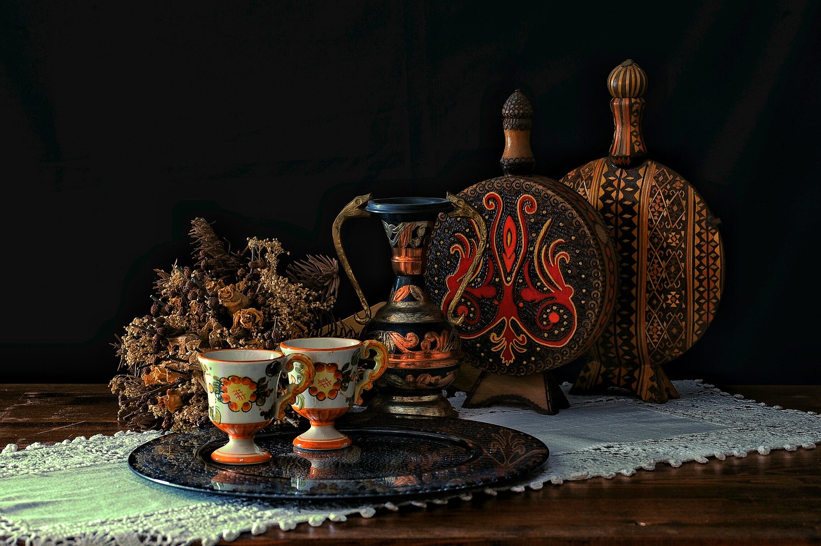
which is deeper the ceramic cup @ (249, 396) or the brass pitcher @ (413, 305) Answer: brass pitcher
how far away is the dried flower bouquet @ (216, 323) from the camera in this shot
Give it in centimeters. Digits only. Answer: 119
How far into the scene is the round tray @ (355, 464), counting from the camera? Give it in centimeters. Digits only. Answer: 104
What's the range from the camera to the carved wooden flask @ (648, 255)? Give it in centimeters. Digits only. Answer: 127
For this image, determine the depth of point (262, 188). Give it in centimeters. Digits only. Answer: 141
